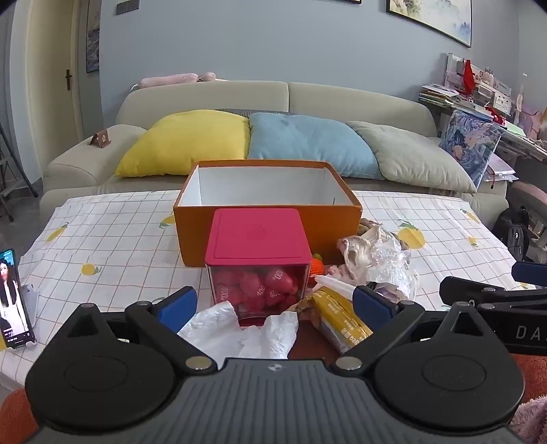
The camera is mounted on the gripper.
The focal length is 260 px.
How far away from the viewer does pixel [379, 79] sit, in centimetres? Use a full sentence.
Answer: In this image, the depth of pixel [379, 79] is roughly 132.3 centimetres.
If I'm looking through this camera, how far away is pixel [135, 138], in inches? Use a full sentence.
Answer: From the lens, pixel [135, 138] is about 39.4 inches away.
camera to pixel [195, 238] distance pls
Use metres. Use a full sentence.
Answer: Pixel [195, 238] is at a depth of 0.378 metres.
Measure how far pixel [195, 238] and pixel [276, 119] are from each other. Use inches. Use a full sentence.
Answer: The 3D distance between pixel [195, 238] and pixel [276, 119] comes to 25.1 inches.
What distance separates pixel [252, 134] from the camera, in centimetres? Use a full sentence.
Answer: Along the camera's viewing axis, pixel [252, 134] is 77.5 centimetres out.
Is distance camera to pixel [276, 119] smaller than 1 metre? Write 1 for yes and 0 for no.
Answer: 1
